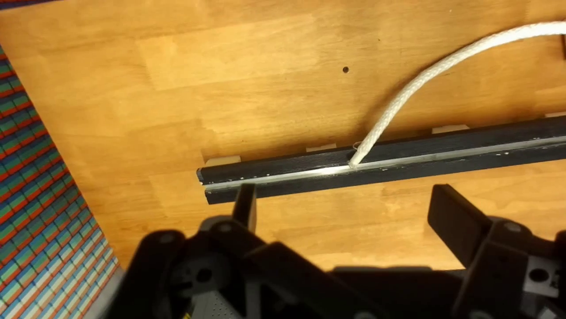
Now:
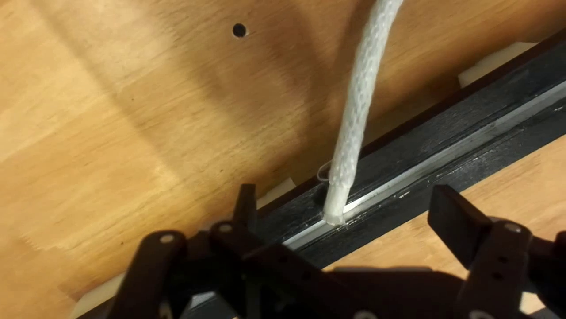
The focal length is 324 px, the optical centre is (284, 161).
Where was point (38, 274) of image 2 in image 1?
[196, 139]
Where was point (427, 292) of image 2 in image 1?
on the gripper
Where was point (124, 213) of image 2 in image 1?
[252, 127]
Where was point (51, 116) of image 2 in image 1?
[248, 71]
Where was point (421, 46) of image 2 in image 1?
[421, 108]
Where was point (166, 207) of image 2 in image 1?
[272, 132]
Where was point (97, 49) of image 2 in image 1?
[283, 53]
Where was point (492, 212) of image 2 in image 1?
[423, 202]
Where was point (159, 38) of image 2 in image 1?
[311, 59]
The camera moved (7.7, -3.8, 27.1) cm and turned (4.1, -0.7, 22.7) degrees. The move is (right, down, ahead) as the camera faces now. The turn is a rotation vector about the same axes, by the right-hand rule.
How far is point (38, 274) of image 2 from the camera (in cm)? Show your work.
In image 1: (196, 139)
Lens distortion: small
With the camera's turn undone = (196, 139) rotated by (-4.1, 0.7, -22.7) degrees = (203, 196)
Disparity in x = 203 - 38 = 165 px
Pixels from centre = 203 - 284 = -81 px
Depth = (focal length * move right - pixels from centre * move ahead) / disparity = (324 * 7.7 - (-81) * 27.1) / 165 = (2494.8 - (-2195.1)) / 165 = 4689.9 / 165 = 28.4 cm
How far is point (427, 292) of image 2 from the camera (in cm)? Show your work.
In image 1: it moves with the camera, so can't triangulate
Depth ~ 8.7 cm
